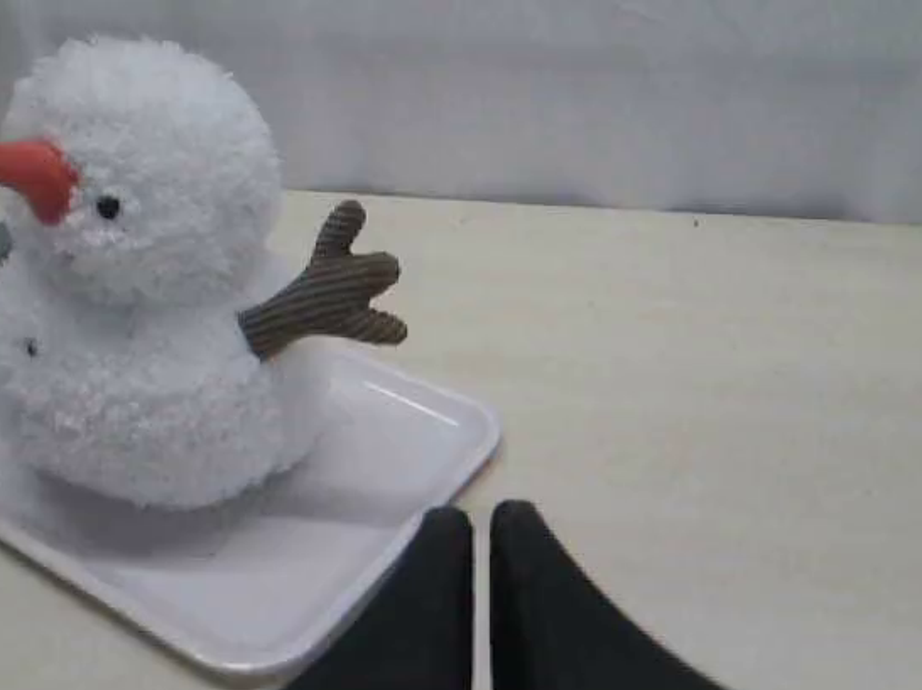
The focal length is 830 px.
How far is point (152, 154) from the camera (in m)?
0.309
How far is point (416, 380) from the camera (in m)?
0.464
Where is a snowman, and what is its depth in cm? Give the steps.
Position in the image: (130, 287)
Opposite edges: (1, 142), (305, 450)
Span in pixels = sqrt((305 - 1)^2 + (450 - 142)^2) = 433 px
Actual span: about 17.1 cm
Depth = focal length * actual span / span in pixels = 830 * 17.1 / 433 = 32.8 cm
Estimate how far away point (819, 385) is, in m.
0.488
